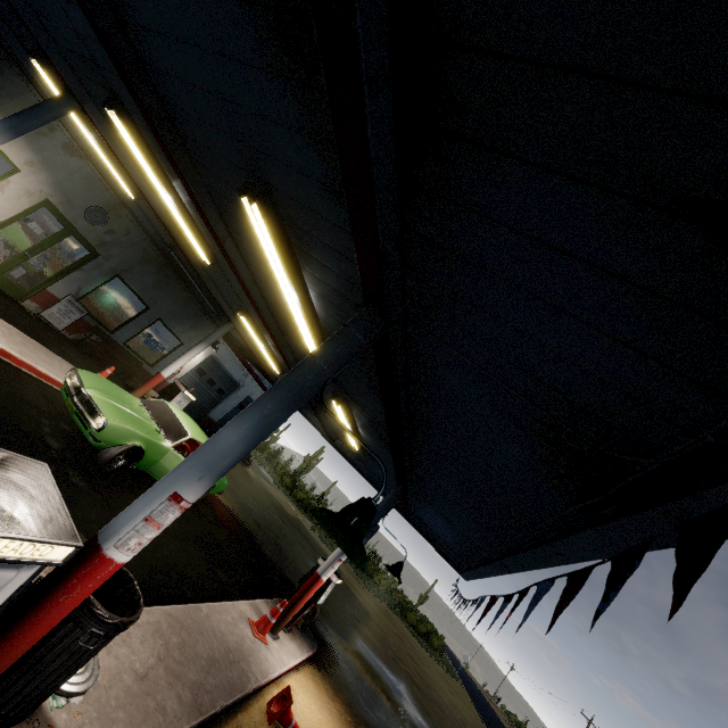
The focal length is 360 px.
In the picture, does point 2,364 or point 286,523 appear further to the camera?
point 286,523

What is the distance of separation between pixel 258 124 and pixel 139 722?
5.42m

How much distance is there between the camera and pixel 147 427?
7.74 metres

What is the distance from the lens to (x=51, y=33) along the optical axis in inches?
216

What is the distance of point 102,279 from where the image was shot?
11.7m

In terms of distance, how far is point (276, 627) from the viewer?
727 cm

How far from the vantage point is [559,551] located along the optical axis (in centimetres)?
341

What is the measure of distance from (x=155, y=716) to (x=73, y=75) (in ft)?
29.6

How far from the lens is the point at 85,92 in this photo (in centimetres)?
625

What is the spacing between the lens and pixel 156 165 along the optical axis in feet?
19.3

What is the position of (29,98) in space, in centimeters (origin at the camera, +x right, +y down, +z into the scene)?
(-776, -615, 843)

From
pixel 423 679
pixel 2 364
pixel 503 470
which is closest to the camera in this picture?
pixel 503 470

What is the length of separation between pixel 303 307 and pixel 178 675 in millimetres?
4665

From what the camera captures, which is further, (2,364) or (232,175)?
(2,364)

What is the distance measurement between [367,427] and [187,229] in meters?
5.24

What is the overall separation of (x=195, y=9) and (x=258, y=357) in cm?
1130

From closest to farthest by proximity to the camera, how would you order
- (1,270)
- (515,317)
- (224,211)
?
(515,317) < (224,211) < (1,270)

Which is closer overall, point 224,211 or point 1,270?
point 224,211

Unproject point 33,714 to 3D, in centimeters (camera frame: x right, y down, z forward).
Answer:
(-247, 262, 272)

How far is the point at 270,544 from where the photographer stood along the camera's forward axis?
1381cm

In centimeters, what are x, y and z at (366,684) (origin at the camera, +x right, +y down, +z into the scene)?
(8, 937, 1065)

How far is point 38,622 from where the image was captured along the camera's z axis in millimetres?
2178

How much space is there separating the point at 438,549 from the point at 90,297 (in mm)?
13560
